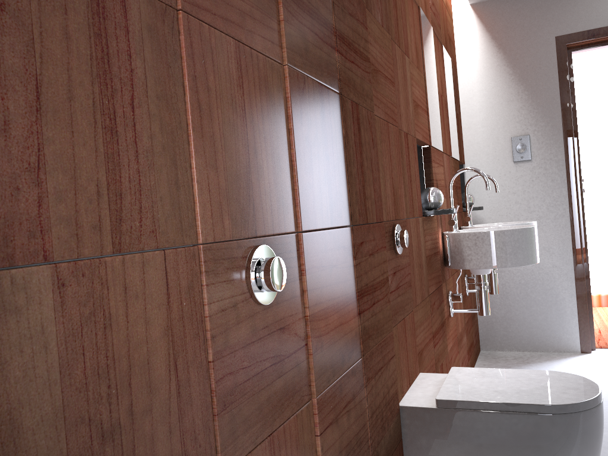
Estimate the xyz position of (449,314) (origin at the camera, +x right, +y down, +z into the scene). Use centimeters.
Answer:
(33, 20, 118)

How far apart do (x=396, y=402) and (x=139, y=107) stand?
0.93 meters

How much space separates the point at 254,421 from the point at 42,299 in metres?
0.42

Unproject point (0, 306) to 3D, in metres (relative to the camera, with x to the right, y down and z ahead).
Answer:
(-0.26, 0.07, 0.45)

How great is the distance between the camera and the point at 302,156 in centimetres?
103

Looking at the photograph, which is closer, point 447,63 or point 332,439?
point 332,439

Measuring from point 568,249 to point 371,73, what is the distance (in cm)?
58

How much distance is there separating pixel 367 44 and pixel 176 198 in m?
0.75

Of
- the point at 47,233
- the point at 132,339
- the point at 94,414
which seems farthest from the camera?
the point at 132,339

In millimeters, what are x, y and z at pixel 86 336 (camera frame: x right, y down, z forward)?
(-218, 109, 529)

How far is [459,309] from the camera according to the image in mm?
1175

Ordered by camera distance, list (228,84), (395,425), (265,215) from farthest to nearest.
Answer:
(395,425)
(265,215)
(228,84)

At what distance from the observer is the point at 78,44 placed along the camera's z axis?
1.80 feet

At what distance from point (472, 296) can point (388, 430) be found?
38 centimetres

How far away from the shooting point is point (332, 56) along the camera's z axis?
1235 mm

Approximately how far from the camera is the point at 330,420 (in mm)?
1058

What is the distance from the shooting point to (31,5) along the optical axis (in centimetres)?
50

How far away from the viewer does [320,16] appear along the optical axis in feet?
3.87

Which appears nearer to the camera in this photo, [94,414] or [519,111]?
[94,414]

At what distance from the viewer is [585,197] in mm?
1065

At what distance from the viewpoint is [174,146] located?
680 millimetres

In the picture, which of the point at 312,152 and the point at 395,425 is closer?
the point at 312,152

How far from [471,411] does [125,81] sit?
100 cm
